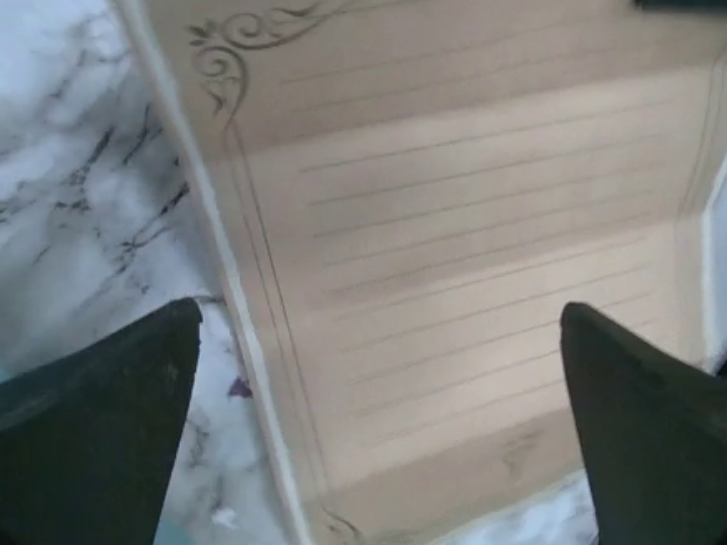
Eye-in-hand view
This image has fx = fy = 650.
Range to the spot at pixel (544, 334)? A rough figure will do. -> 29 centimetres
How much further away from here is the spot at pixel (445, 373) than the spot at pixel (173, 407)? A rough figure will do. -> 14 centimetres
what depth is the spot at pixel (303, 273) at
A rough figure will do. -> 24 centimetres
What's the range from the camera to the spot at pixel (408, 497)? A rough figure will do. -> 28 centimetres
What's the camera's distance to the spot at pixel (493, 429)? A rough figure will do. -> 29 centimetres
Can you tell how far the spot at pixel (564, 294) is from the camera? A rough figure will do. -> 29 centimetres
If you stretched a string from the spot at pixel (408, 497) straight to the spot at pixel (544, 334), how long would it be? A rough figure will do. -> 9 centimetres
